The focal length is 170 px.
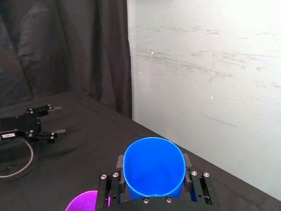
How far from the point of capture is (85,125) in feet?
1.911

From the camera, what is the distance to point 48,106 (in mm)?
434

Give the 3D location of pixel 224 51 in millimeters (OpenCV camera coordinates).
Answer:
(281, -196, 590)

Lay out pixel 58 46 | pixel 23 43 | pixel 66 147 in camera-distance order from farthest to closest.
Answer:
pixel 58 46
pixel 23 43
pixel 66 147

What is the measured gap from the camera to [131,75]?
3.196 ft

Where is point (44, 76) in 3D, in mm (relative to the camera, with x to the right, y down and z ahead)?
(-430, -142, 760)

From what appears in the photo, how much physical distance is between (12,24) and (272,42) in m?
0.875

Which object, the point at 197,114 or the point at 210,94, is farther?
the point at 197,114

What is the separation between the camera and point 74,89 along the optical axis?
0.876 m

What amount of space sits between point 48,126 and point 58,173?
0.236 meters

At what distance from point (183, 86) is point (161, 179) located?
610mm

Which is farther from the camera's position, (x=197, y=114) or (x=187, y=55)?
(x=197, y=114)

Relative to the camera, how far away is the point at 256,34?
1.675ft

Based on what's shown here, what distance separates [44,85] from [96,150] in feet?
1.624

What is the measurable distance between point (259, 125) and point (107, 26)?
29.97 inches

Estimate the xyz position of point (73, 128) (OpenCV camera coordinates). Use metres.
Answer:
(-0.223, 0.066, 0.563)

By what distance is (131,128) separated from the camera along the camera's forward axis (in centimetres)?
56.1

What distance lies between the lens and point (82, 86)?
0.885 m

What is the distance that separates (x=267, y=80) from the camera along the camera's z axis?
52.5cm

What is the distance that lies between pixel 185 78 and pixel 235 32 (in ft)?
0.816

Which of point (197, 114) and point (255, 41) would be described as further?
point (197, 114)

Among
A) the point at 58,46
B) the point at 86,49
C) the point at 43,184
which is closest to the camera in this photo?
the point at 43,184

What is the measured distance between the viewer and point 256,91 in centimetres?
55.6
